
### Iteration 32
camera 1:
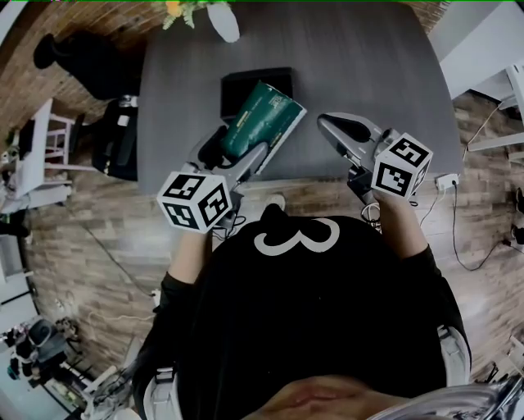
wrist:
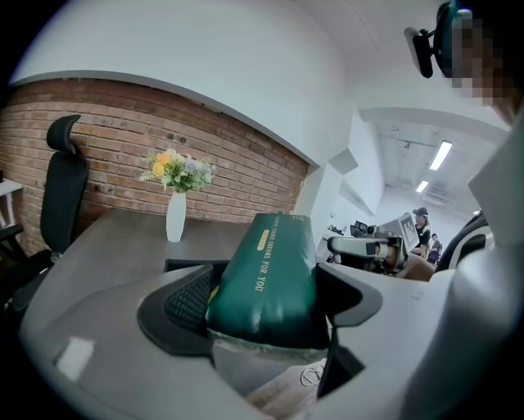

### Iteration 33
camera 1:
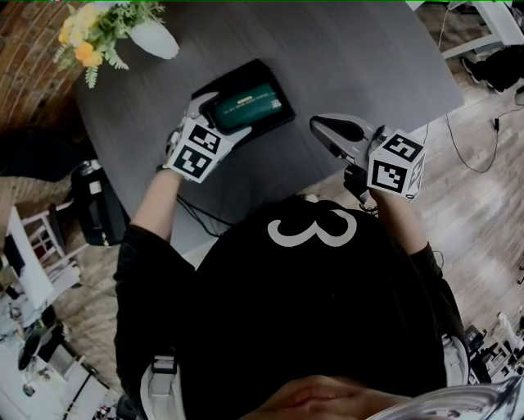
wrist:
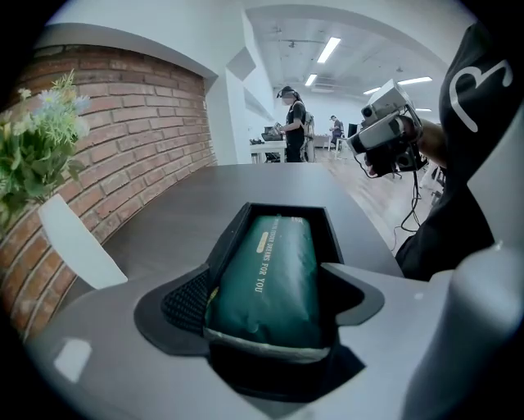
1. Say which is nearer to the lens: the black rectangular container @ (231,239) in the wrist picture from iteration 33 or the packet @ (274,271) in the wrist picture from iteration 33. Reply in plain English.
It's the packet.
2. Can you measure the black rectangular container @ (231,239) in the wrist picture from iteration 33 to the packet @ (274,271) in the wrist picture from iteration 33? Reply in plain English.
They're about 2.6 inches apart.
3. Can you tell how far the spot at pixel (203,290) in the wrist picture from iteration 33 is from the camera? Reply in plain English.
Approximately 2.9 inches.
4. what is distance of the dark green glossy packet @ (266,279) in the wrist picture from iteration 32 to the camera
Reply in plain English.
That's 3.1 inches.
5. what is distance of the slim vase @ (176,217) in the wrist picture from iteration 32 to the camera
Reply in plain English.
16.7 inches or so.
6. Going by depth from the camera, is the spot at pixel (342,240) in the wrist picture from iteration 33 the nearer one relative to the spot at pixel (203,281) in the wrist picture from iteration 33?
No
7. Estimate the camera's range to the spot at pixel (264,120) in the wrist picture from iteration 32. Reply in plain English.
24.8 inches or so.
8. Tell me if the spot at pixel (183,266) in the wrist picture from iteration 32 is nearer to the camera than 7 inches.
No
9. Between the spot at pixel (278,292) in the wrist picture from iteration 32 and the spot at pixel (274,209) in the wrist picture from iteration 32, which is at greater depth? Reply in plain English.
The spot at pixel (274,209) in the wrist picture from iteration 32 is farther.
